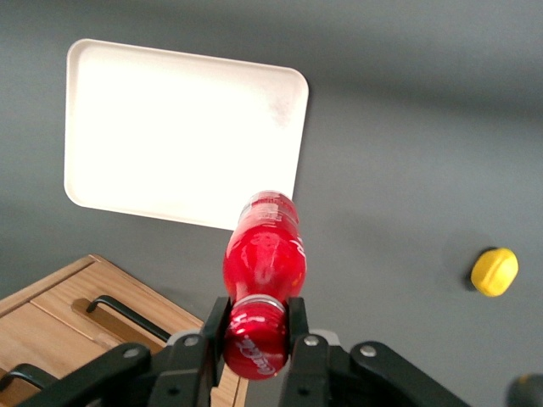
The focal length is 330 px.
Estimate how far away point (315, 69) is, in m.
0.506
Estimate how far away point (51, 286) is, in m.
0.455
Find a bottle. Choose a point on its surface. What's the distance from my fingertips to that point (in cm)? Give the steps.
Where the fingertips would meet: pixel (255, 316), depth ≈ 15.5 cm
Bottle: pixel (265, 266), depth ≈ 17.0 cm
Ahead = object depth − fingertip depth = 17.0 − 15.5 = 1.5 cm
Right of the fingertips ≈ 0.4 cm
Down from the fingertips ≈ -2.1 cm
Total distance = √(ahead² + right² + down²) = √(1.5² + 0.4² + (-2.1)²) = 2.6 cm
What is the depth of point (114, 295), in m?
0.512
